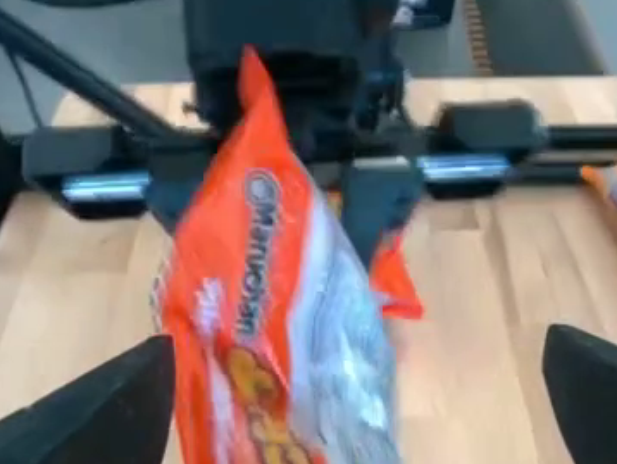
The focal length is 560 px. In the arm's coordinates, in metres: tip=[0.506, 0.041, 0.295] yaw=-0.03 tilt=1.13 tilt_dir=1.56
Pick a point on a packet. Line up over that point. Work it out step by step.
Packet: at (273, 411)
Spot straight below the gripper: (352, 405)
Gap right in the picture ≈ -0.017 m
Gap up in the picture ≈ -0.003 m
Picture right, in the arm's axes = (cos(yaw), sin(yaw)) = (cos(-0.03), sin(-0.03)) = (1.000, -0.030)
Picture up, in the arm's axes = (-sin(yaw), cos(yaw)) = (0.030, 1.000)
Move = gap right × picture right + gap up × picture up = -0.017 × (1.000, -0.030) + (-0.003) × (0.030, 1.000) = (-0.017, -0.002) m
Goal = tip + move = (0.506, 0.041) + (-0.017, -0.002) = (0.489, 0.039) m
Length of the move = √((-0.017)² + (-0.002)²) = 0.017 m
Lined up to begin with (within 0.02 m)? 0.017 < 0.02, so yes
